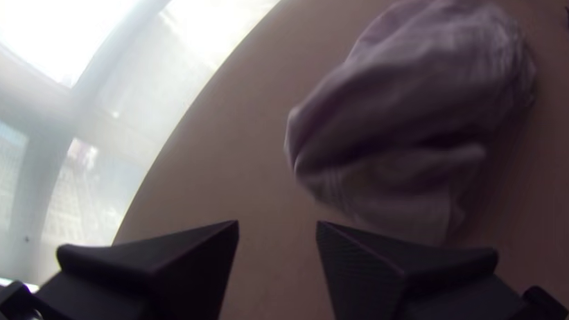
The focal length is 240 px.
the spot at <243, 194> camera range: 30.9 centimetres.
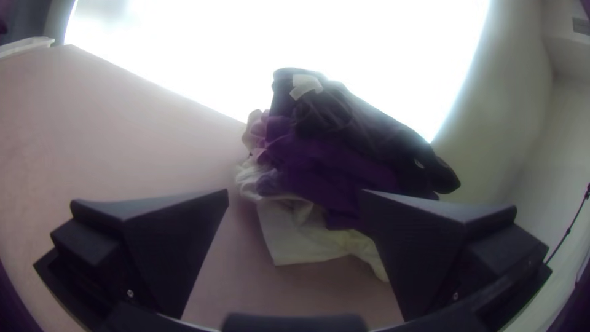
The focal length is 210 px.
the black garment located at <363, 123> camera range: 25.3 centimetres.
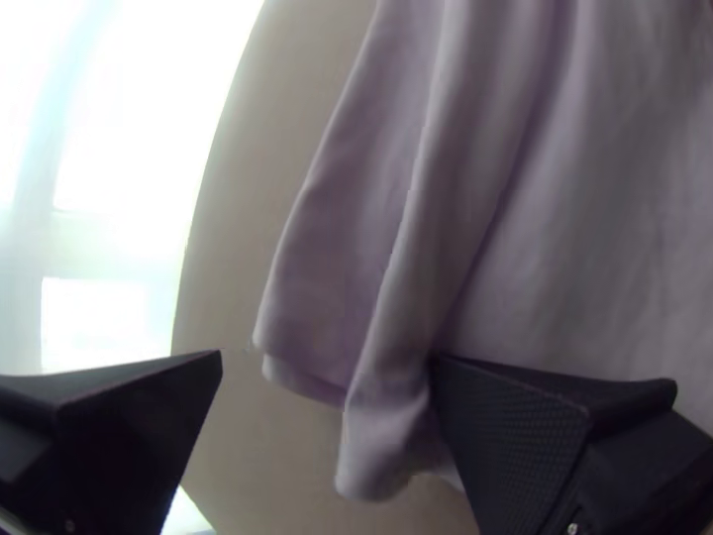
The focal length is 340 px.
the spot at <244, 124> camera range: 22.8 centimetres.
